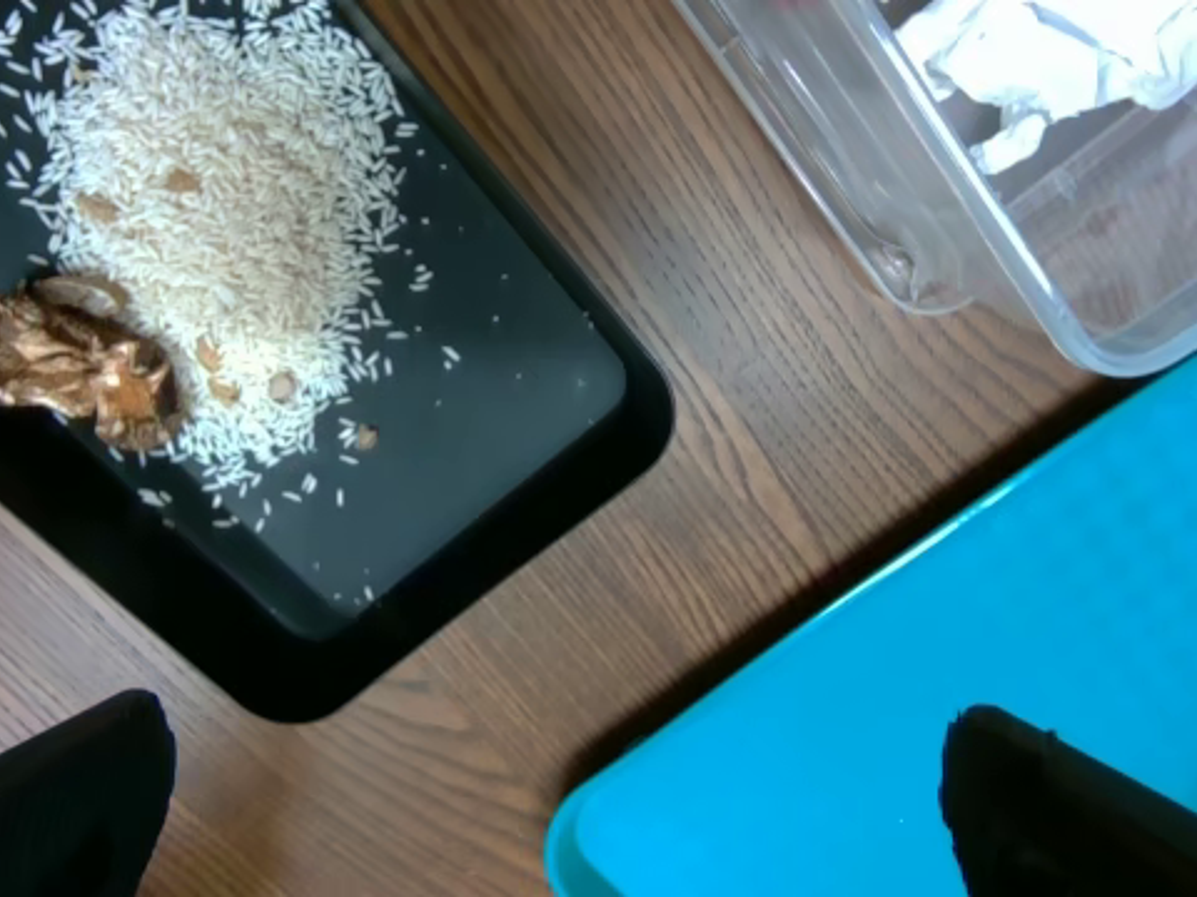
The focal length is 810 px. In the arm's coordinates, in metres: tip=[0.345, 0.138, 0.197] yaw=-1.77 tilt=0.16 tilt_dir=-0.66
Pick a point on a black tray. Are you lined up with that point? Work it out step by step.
Black tray: at (522, 434)
Going straight down, the gripper lands at: (520, 370)
Error right in the picture ≈ 0.001 m
Error up in the picture ≈ -0.024 m
Picture right, in the arm's axes = (cos(yaw), sin(yaw)) = (cos(-1.77), sin(-1.77)) = (-0.198, -0.980)
Picture up, in the arm's axes = (-sin(yaw), cos(yaw)) = (0.980, -0.198)
Move = error right · picture right + error up · picture up = 0.001 · (-0.198, -0.980) + (-0.024) · (0.980, -0.198) = (-0.024, 0.004) m
Goal = tip + move = (0.345, 0.138) + (-0.024, 0.004) = (0.321, 0.142) m
Distance to move = √((-0.024)² + 0.004²) = 0.024 m
Lined up (within 0.02 m)? 0.024 ≥ 0.02, so no
